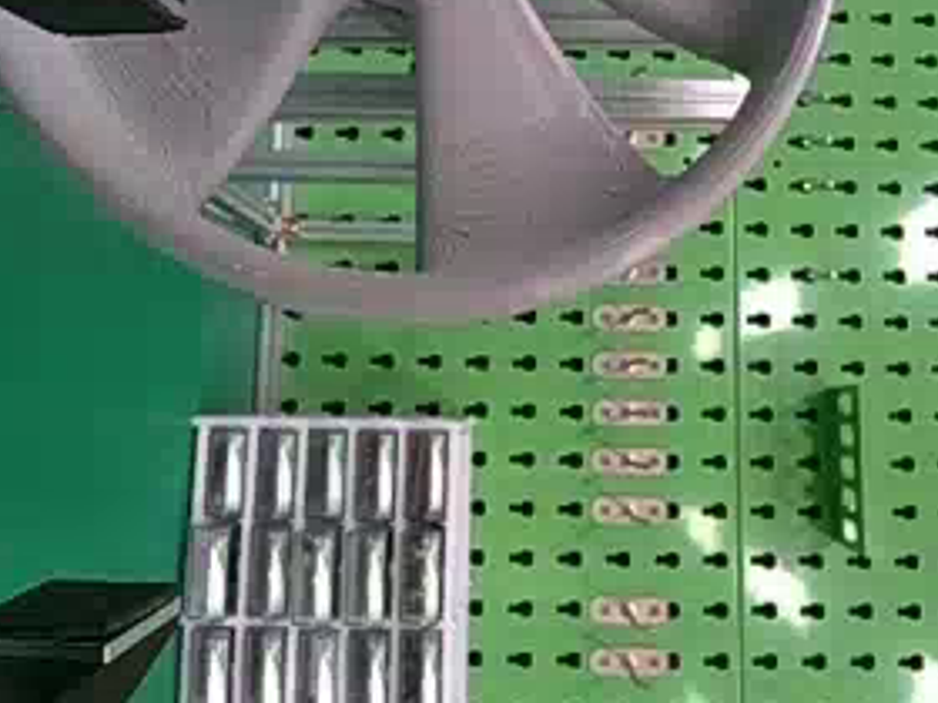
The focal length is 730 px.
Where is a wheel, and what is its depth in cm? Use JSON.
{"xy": [480, 115], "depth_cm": 24.3}
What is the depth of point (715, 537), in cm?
74.7
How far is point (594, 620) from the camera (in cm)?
73.4
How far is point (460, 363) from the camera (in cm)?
76.8
